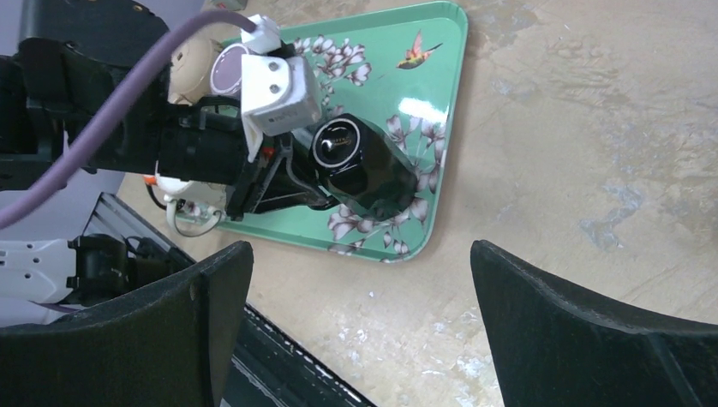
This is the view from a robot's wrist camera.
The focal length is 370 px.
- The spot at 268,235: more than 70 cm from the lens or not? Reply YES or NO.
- NO
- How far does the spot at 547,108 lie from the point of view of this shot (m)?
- 0.361 m
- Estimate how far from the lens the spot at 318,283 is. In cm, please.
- 44.8 cm
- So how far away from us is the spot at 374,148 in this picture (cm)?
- 32.6 cm
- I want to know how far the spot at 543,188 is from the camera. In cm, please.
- 34.7 cm
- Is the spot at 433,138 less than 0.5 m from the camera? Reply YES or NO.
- YES
